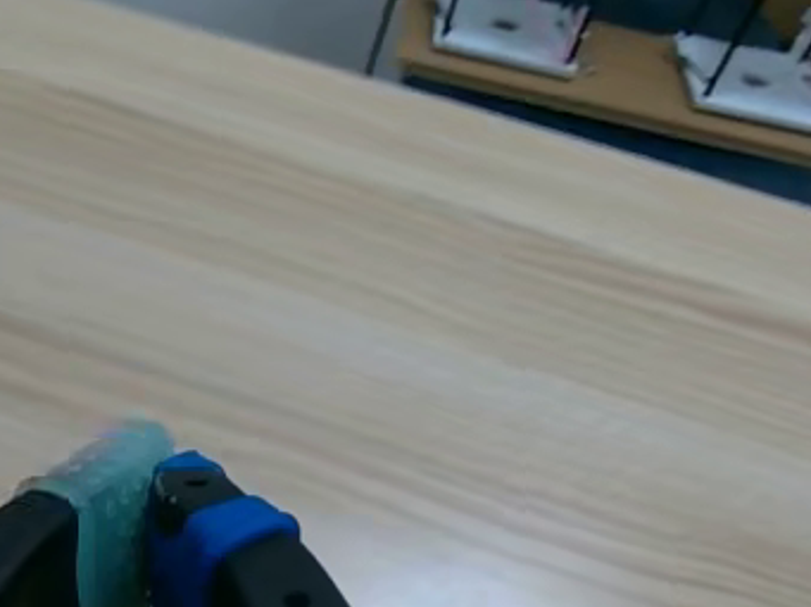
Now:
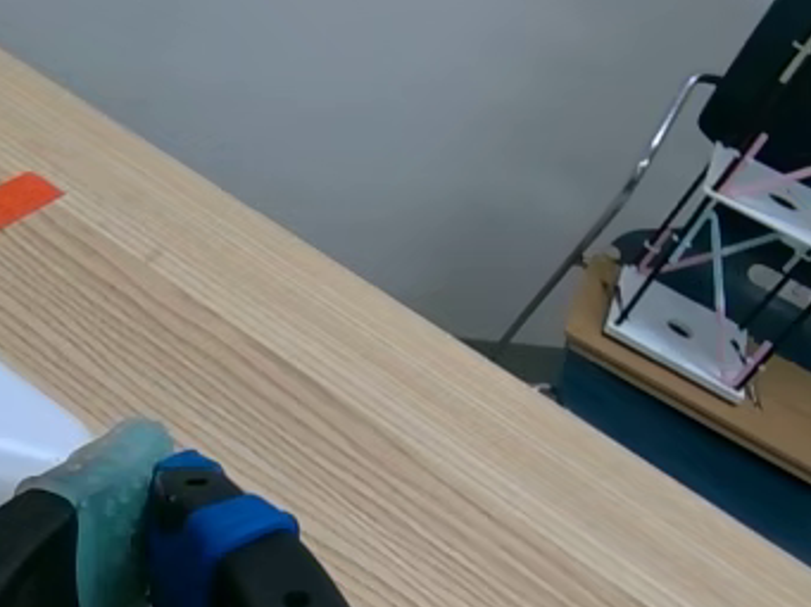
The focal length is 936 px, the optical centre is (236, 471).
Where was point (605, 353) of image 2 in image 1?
[439, 67]
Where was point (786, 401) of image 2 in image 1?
[615, 61]
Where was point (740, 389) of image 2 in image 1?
[571, 62]
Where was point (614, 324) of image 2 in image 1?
[441, 37]
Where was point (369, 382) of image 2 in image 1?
[166, 92]
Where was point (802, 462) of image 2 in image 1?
[642, 114]
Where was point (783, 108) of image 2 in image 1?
out of view
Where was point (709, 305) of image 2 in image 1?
out of view
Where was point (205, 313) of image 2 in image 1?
[7, 75]
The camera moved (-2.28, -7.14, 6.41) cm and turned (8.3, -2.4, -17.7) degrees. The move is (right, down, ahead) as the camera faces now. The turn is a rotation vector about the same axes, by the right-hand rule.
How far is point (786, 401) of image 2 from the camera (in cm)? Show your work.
Same point in image 1: (615, 61)
Lens distortion: small
Without the rotation = (615, 61) rotated by (-8.3, 2.4, 17.7) degrees = (729, 340)
Parallax in y = 340 − 401 = -61 px
Pixels from centre = 340 − 471 = -131 px
Depth = (focal length × move down − pixels from centre × move ahead) / parallax = (936 × (-7.14) − (-131) × 6.41) / (-61) = (-6683.04 − (-839.71)) / (-61) = -5843.33 / (-61) = 95.8 cm
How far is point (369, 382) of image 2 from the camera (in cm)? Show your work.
Same point in image 1: (166, 92)
Lens distortion: small
Without the rotation = (166, 92) rotated by (-8.3, 2.4, 17.7) degrees = (300, 243)
Parallax in y = 243 − 382 = -139 px
Pixels from centre = 243 − 471 = -228 px
Depth = (focal length × move down − pixels from centre × move ahead) / parallax = (936 × (-7.14) − (-228) × 6.41) / (-139) = (-6683.04 − (-1461.48)) / (-139) = -5221.56 / (-139) = 37.6 cm
